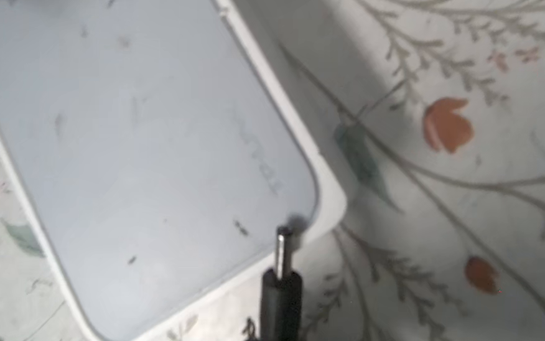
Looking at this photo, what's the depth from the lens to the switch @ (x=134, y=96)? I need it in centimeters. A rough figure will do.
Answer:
9 centimeters
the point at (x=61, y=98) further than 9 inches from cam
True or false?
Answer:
false
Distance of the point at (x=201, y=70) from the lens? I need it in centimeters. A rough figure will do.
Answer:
9 centimeters
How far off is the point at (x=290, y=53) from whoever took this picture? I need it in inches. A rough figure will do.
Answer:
4 inches
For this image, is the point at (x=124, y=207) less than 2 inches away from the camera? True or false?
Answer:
false
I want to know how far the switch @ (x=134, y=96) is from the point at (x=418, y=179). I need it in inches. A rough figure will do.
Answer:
3 inches
